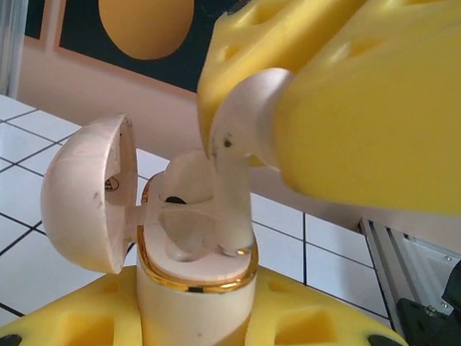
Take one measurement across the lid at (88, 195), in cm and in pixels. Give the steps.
True size ≈ 3.1 cm
Edges: (87, 268), (90, 123)
Size in the image = sqrt((90 - 87)^2 + (268 - 123)^2) = 145 px
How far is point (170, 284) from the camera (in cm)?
6.8
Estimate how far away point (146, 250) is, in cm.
7.3
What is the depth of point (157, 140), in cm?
74.6
